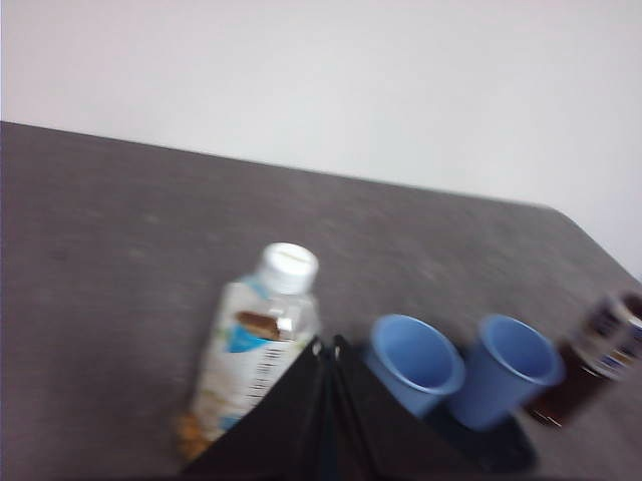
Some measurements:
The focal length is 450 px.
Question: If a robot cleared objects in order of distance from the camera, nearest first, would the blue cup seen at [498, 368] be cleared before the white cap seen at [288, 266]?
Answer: no

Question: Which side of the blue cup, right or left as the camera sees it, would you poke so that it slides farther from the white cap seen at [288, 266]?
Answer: left

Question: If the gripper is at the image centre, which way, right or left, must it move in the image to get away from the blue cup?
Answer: left

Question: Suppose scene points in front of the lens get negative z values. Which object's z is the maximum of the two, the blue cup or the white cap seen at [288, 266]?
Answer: the white cap

